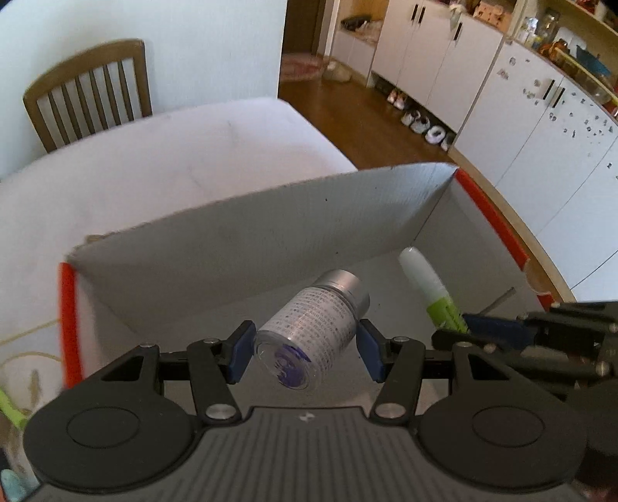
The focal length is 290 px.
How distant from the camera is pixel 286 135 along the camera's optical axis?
36.4 cm

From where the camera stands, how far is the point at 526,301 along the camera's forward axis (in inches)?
6.43

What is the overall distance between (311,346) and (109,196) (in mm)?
295

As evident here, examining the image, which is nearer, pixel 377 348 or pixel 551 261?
pixel 377 348

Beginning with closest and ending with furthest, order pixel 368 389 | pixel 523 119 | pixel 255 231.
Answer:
pixel 255 231 < pixel 368 389 < pixel 523 119

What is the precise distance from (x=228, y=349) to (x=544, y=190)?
1763 mm

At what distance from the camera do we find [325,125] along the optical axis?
5.644 ft

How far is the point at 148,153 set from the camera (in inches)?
12.43

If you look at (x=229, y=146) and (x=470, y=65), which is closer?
(x=229, y=146)

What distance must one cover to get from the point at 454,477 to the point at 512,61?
6.024 feet

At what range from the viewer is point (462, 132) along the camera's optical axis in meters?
1.543

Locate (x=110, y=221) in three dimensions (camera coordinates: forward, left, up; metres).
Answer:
(0.256, 0.209, 0.039)

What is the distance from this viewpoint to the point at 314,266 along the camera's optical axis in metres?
0.240

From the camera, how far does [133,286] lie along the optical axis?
6.22 inches

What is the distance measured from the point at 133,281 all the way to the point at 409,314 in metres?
0.221

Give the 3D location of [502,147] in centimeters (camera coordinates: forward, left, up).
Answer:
(132.0, -115.1, 64.4)

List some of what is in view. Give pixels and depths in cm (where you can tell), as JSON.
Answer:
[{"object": "white table", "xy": [155, 162], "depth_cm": 30.8}, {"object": "white cardboard box", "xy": [247, 232], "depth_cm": 17.3}, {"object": "clear bottle", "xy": [309, 332]}, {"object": "wooden chair", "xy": [85, 89], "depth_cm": 64.2}]

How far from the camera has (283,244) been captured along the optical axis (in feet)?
0.649
